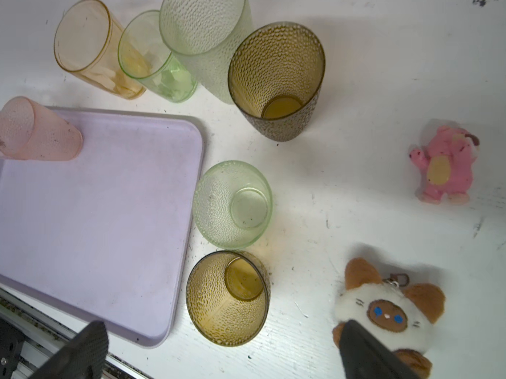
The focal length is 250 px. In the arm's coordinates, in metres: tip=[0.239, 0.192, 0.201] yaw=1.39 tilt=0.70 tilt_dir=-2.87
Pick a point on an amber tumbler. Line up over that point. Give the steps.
Amber tumbler: pixel (277, 64)
Where the gripper would land: (281, 265)
Offset right in the image ≈ 0.011 m
Offset up in the image ≈ 0.187 m
Image right, in the arm's axes = (cos(yaw), sin(yaw)) = (cos(1.39), sin(1.39)) = (0.180, 0.984)
Image up, in the arm's axes = (-sin(yaw), cos(yaw)) = (-0.984, 0.180)
Move = offset right × image right + offset up × image up = 0.011 × (0.180, 0.984) + 0.187 × (-0.984, 0.180) = (-0.182, 0.044) m
Goal = tip + move = (0.239, 0.192) + (-0.182, 0.044) = (0.057, 0.236) m
Length of the move = √((-0.182)² + 0.044²) = 0.187 m
Lined up before the move (within 0.02 m)? 0.187 ≥ 0.02, so no
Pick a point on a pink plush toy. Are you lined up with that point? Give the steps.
Pink plush toy: pixel (449, 156)
Where the gripper would land: (281, 265)
Offset right in the image ≈ 0.148 m
Offset up in the image ≈ 0.094 m
Image right, in the arm's axes = (cos(yaw), sin(yaw)) = (cos(1.39), sin(1.39)) = (0.180, 0.984)
Image up, in the arm's axes = (-sin(yaw), cos(yaw)) = (-0.984, 0.180)
Move = offset right × image right + offset up × image up = 0.148 × (0.180, 0.984) + 0.094 × (-0.984, 0.180) = (-0.066, 0.163) m
Goal = tip + move = (0.239, 0.192) + (-0.066, 0.163) = (0.173, 0.355) m
Length of the move = √((-0.066)² + 0.163²) = 0.176 m
Lined up (within 0.02 m)? 0.176 ≥ 0.02, so no
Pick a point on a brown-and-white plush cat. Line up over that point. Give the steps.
Brown-and-white plush cat: pixel (398, 315)
Where the gripper would land: (281, 265)
Offset right in the image ≈ 0.098 m
Offset up in the image ≈ -0.030 m
Image right, in the arm's axes = (cos(yaw), sin(yaw)) = (cos(1.39), sin(1.39)) = (0.180, 0.984)
Image up, in the arm's axes = (-sin(yaw), cos(yaw)) = (-0.984, 0.180)
Move = offset right × image right + offset up × image up = 0.098 × (0.180, 0.984) + (-0.030) × (-0.984, 0.180) = (0.047, 0.091) m
Goal = tip + move = (0.239, 0.192) + (0.047, 0.091) = (0.286, 0.283) m
Length of the move = √(0.047² + 0.091²) = 0.102 m
Lined up before the move (within 0.02 m)? 0.102 ≥ 0.02, so no
